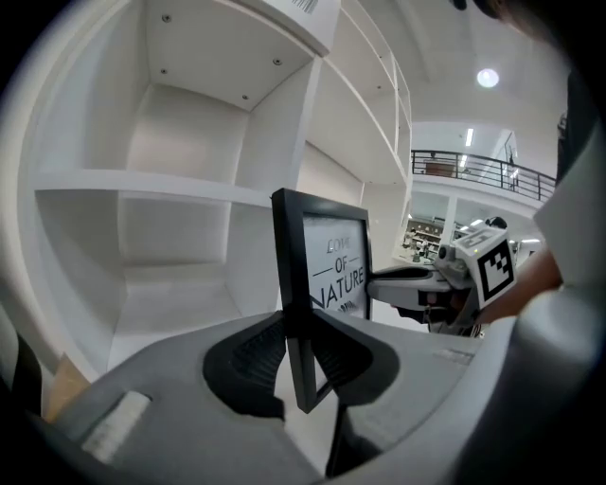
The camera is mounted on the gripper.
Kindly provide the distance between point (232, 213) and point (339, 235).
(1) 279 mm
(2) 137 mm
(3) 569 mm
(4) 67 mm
(1)

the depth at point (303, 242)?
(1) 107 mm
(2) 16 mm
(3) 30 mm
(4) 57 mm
(1)

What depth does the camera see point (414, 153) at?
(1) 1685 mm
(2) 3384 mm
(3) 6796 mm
(2)

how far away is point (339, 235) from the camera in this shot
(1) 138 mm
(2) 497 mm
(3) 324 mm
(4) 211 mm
(1)

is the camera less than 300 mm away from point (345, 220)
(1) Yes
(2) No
(1)

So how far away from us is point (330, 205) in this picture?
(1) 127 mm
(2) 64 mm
(1)

